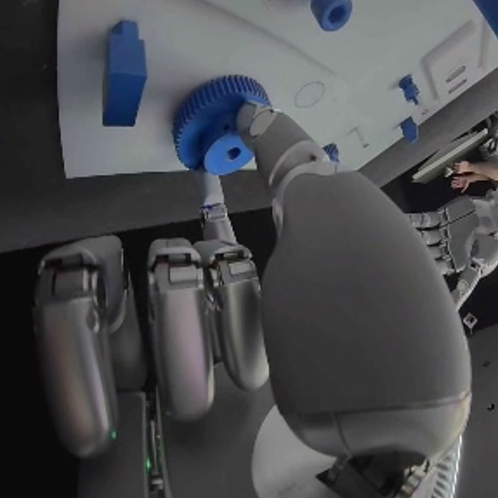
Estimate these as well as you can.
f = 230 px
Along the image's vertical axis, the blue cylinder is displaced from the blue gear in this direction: up.
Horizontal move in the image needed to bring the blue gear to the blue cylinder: right.
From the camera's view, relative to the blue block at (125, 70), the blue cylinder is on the right.
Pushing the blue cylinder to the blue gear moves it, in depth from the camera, farther
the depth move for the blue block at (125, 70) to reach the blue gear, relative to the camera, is farther
